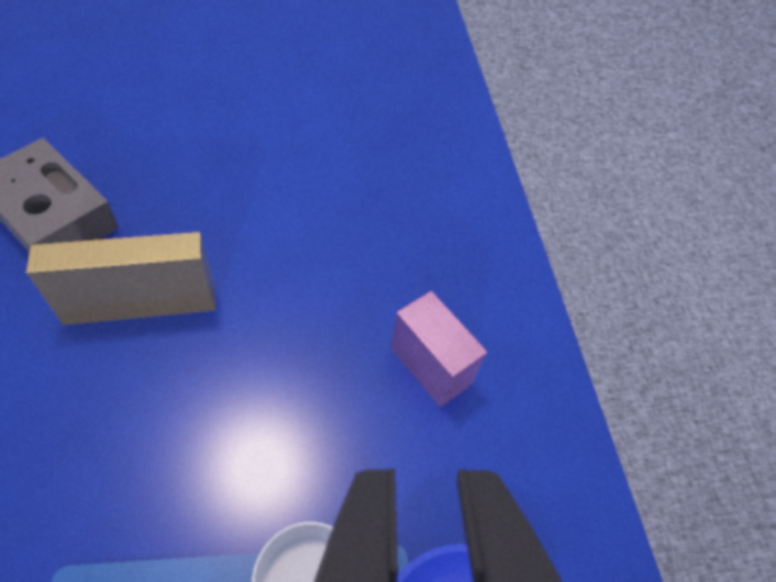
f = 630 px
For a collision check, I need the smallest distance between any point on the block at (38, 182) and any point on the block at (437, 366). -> 288 millimeters
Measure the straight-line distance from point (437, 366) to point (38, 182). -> 403 millimeters
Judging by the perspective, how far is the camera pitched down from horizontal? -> 57°
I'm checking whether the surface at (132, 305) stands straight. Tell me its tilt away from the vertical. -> 0°
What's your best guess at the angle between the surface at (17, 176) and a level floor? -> 1°
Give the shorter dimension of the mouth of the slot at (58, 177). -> 18 millimeters
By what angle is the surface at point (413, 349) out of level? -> 90°
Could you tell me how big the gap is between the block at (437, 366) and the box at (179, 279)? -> 161 millimeters
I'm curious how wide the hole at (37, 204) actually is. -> 24 millimeters
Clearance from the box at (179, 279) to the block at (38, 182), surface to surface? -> 39 millimeters
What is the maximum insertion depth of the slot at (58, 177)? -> 12 millimeters
